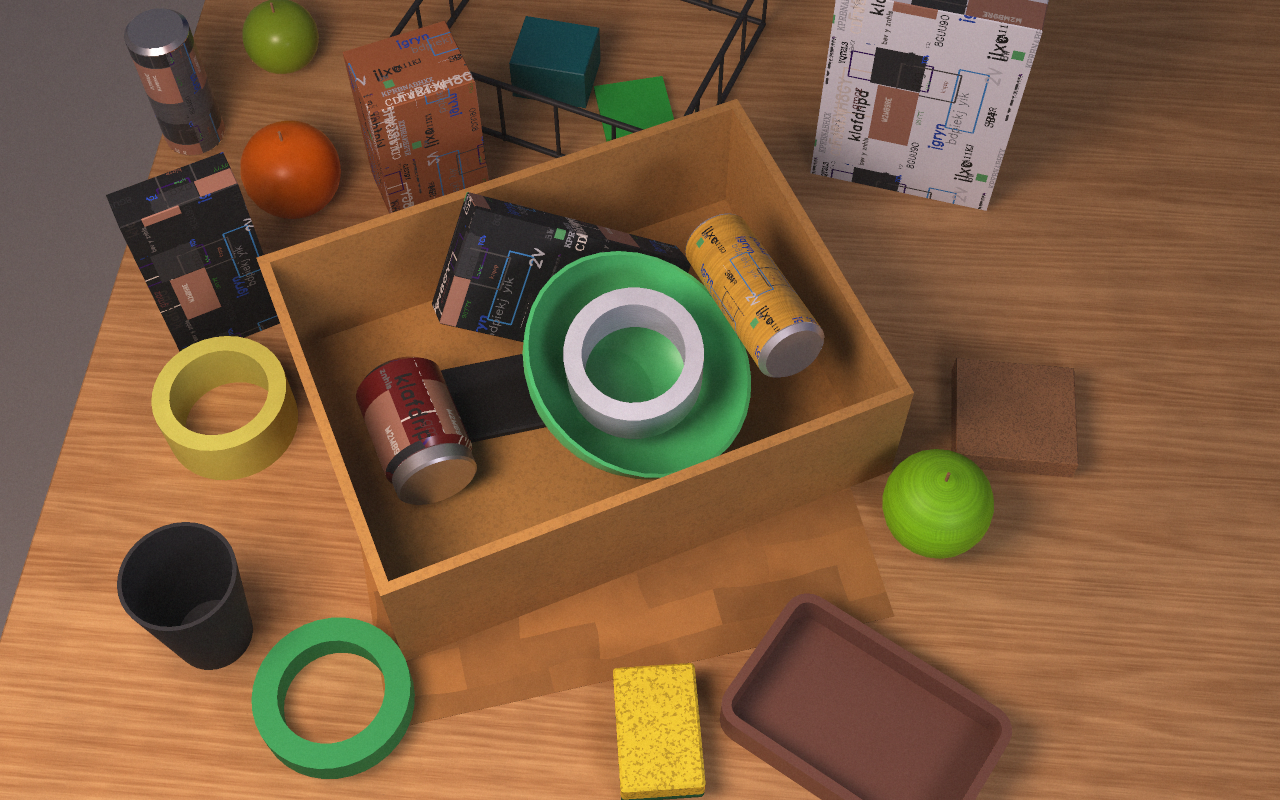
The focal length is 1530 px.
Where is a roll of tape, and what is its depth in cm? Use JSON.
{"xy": [626, 315], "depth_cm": 114.7}
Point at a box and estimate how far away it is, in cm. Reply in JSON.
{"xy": [197, 251], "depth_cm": 115.3}
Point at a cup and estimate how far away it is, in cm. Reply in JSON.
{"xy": [186, 591], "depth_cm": 111.9}
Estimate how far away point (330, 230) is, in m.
1.32
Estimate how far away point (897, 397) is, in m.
1.09
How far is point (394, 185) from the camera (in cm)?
126.5
